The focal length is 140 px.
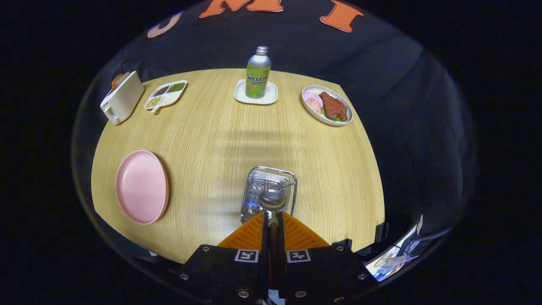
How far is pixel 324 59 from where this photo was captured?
45.6 cm

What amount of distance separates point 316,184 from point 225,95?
1.356ft

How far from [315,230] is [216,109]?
1.485 feet

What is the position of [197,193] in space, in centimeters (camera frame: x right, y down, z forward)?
(-16.8, 8.9, 25.9)

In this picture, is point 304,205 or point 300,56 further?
point 300,56

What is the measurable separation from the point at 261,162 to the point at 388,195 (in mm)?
513

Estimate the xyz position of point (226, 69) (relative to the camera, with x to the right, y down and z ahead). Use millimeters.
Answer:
(-220, -462, 480)

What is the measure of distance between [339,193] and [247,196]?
225mm

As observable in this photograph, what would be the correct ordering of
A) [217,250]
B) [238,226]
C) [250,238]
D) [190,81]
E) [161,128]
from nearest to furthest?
[217,250] < [250,238] < [238,226] < [161,128] < [190,81]

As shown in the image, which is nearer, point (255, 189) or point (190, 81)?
point (255, 189)

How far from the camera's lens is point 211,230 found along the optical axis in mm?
233

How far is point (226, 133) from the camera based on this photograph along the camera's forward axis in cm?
33.3

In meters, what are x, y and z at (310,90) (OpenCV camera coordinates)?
(0.128, -0.280, 0.434)

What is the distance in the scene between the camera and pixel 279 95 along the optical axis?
42.4 cm

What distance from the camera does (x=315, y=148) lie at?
35.6 centimetres

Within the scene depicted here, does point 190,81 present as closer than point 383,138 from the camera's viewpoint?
Yes

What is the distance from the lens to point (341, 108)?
16.13 inches

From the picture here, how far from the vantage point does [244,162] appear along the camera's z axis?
0.309 meters

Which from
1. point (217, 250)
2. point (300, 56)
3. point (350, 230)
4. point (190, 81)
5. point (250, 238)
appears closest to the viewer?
point (217, 250)

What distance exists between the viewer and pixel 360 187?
33.1 cm

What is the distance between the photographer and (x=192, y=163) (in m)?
0.285

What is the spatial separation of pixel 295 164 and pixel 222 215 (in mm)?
213

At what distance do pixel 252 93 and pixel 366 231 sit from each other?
1.896 feet
